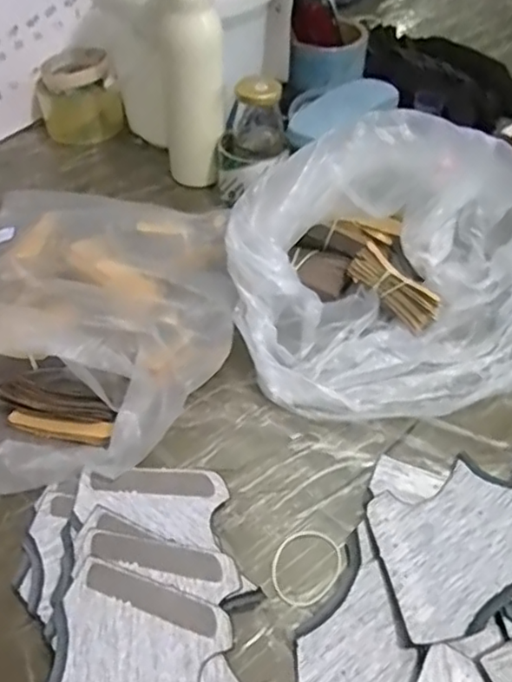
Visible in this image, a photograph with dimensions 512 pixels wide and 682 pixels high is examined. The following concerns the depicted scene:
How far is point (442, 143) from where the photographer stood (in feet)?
1.679

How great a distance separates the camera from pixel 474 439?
1.622 ft

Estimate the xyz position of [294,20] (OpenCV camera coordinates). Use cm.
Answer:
(4.6, -38.0, 74.3)

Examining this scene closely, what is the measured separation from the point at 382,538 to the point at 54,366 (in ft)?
0.963

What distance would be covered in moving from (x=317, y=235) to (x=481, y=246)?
15.1 cm

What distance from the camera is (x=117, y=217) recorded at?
1.917 feet

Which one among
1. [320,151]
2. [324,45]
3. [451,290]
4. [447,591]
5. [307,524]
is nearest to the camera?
[447,591]

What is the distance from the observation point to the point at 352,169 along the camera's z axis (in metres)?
0.520

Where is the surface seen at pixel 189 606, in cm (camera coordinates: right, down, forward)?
(-4.1, 16.5, 38.8)

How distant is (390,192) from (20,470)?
374 millimetres

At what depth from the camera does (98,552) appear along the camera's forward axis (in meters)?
0.410

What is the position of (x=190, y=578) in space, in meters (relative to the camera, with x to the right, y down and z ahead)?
(-0.042, 0.152, 0.401)

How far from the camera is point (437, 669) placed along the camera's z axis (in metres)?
0.363

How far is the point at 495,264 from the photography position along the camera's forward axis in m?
0.577

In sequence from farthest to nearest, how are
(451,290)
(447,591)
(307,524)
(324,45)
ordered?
1. (324,45)
2. (451,290)
3. (307,524)
4. (447,591)

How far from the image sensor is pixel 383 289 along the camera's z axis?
574 millimetres

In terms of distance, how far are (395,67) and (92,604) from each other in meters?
0.750

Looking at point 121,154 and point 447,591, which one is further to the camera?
point 121,154

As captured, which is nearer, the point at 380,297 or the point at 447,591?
the point at 447,591

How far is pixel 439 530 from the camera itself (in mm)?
428

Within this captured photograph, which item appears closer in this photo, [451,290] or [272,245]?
[272,245]

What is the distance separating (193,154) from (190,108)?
51mm

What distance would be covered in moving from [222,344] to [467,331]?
0.711 feet
